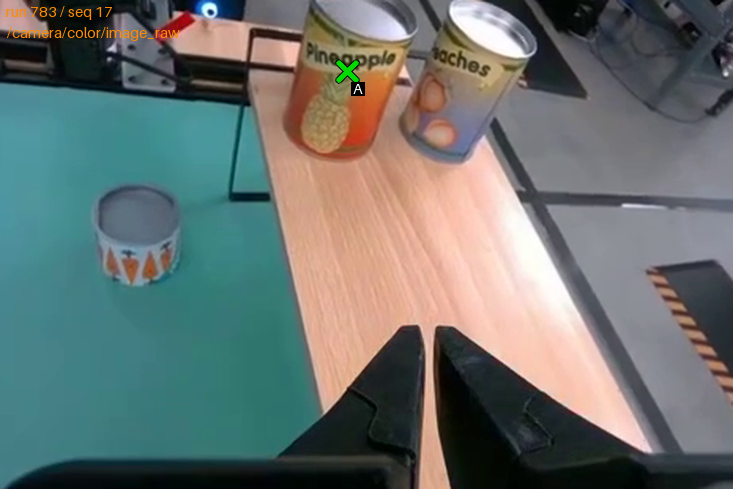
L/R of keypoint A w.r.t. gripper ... left
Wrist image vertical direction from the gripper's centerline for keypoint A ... up
